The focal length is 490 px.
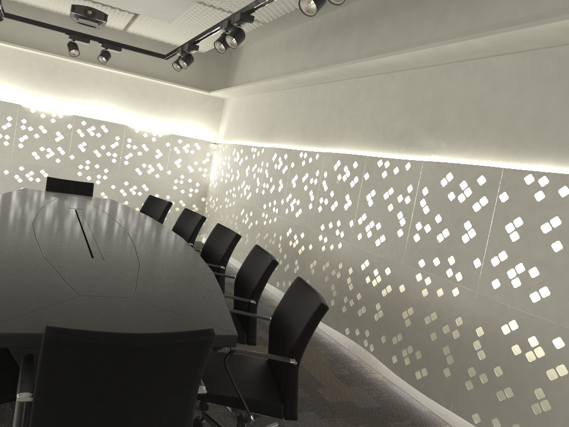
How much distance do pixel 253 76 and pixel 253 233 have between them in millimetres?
2014

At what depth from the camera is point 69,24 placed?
588 cm

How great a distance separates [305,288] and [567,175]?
1.29 meters

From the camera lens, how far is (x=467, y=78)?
2.88 metres

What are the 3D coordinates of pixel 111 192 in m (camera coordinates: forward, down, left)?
(6.25, -0.27, 2.19)

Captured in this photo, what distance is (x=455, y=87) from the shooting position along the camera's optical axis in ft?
9.70

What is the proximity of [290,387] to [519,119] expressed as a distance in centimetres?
178

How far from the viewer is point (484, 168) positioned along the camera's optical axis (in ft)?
8.48

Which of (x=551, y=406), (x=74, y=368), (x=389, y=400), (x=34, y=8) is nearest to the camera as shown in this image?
(x=74, y=368)

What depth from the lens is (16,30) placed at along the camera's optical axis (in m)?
5.66

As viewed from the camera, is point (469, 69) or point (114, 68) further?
point (114, 68)

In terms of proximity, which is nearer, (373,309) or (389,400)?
(389,400)

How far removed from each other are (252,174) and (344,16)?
1.95 metres

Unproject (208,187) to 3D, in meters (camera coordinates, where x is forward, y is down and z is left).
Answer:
(6.75, -0.36, 1.04)

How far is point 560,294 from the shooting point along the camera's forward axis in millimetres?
2141

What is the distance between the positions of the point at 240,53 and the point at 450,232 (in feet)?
15.0

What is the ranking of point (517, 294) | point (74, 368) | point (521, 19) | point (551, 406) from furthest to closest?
1. point (521, 19)
2. point (517, 294)
3. point (551, 406)
4. point (74, 368)

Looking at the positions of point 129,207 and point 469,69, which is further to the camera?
point 129,207

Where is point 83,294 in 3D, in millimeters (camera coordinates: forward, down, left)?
(1706, 282, 696)

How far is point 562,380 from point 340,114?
260 centimetres

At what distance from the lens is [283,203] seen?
4659 mm

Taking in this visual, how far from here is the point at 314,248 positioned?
407 cm

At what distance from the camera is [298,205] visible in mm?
4369
